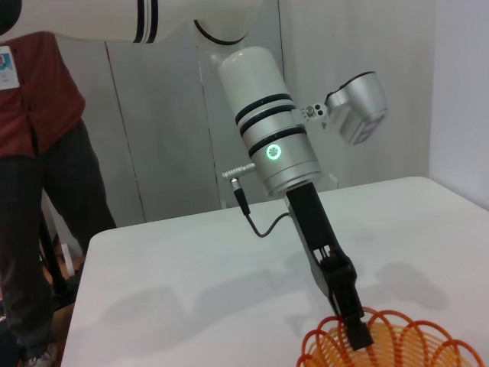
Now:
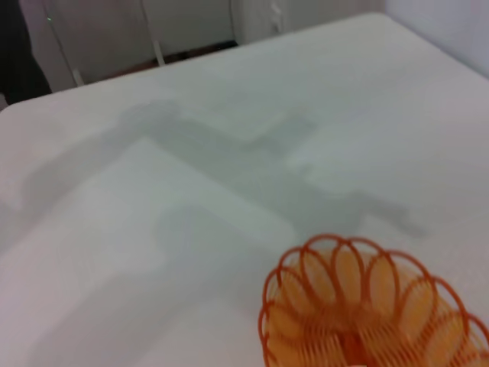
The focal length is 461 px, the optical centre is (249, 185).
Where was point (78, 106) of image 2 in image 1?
[156, 234]
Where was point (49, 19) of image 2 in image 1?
[135, 179]
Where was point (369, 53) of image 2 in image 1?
[412, 206]
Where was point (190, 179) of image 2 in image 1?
[244, 295]
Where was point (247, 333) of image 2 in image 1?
out of view
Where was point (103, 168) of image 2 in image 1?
[170, 282]
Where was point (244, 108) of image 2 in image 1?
[297, 243]
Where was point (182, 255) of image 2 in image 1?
[231, 358]
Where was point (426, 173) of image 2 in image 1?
[465, 307]
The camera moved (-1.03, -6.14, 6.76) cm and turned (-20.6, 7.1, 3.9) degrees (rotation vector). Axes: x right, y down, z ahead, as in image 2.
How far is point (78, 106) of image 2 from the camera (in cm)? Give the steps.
Same point in image 1: (156, 234)
Lens distortion: small
Without the rotation = (156, 234) rotated by (20.6, -7.1, -3.9) degrees = (89, 73)
Parallax in y = 73 - 106 = -33 px
Pixels from centre = 73 - 185 = -112 px
Depth = (focal length × move down - pixels from centre × move ahead) / parallax = (461 × (-6.14) - (-112) × 6.76) / (-33) = (-2830.54 - (-757.12)) / (-33) = -2073.42 / (-33) = 62.8 cm
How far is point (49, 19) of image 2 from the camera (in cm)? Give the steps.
Same point in image 1: (135, 179)
Lens distortion: small
Without the rotation = (135, 179) rotated by (20.6, -7.1, -3.9) degrees = (55, 12)
Parallax in y = 12 - 19 = -7 px, too small to triangulate
Depth ≈ 169.3 cm
